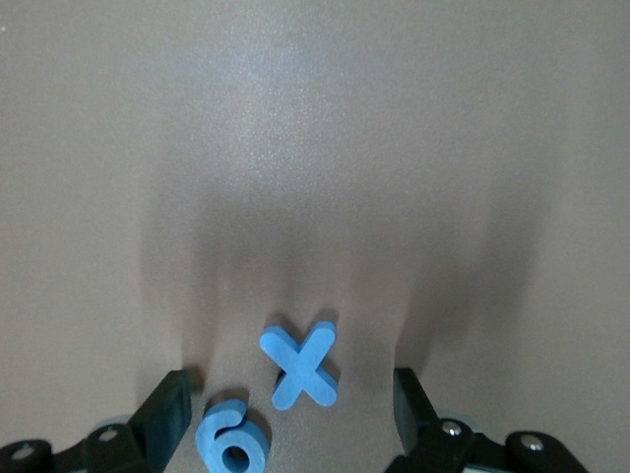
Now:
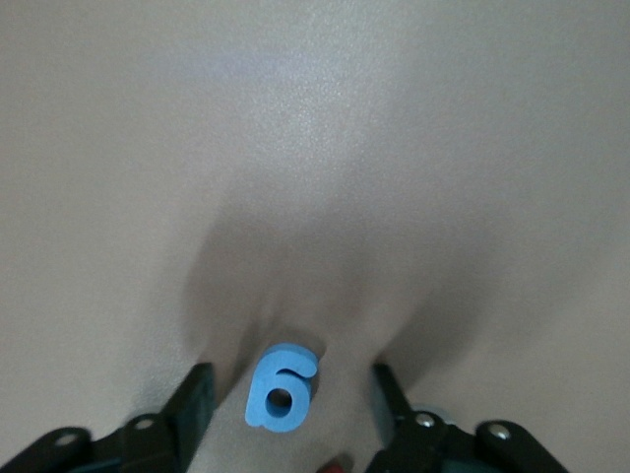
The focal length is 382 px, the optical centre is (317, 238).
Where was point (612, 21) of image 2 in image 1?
[413, 14]
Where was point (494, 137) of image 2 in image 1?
[347, 160]
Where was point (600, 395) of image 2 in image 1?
[547, 360]
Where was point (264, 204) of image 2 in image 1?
[162, 298]
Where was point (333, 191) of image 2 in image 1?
[219, 265]
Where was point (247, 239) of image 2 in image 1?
[160, 335]
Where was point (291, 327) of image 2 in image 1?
[231, 399]
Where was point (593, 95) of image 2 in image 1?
[424, 86]
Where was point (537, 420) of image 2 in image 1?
[496, 404]
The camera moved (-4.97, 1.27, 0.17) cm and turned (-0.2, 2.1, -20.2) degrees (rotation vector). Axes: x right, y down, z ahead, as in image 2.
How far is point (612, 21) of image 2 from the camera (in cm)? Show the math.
Match in image 1: (413, 14)
Lens distortion: small
With the camera's turn undone = (413, 14) rotated by (0.2, -2.1, 20.2) degrees = (469, 59)
Parallax in x = 469 - 612 = -143 px
Pixels from centre = 469 - 317 = 152 px
Depth = (focal length · move right - pixels from centre · move ahead) / parallax = (382 · (-4.97) - 152 · 0.17) / (-143) = (-1898.54 - 25.84) / (-143) = -1924.38 / (-143) = 13.5 cm
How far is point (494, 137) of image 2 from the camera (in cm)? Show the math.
Match in image 1: (347, 160)
Lens distortion: small
With the camera's turn undone = (347, 160) rotated by (0.2, -2.1, 20.2) degrees = (358, 172)
Parallax in x = 358 - 494 = -136 px
Pixels from centre = 358 - 317 = 41 px
Depth = (focal length · move right - pixels from centre · move ahead) / parallax = (382 · (-4.97) - 41 · 0.17) / (-136) = (-1898.54 - 6.97) / (-136) = -1905.51 / (-136) = 14.0 cm
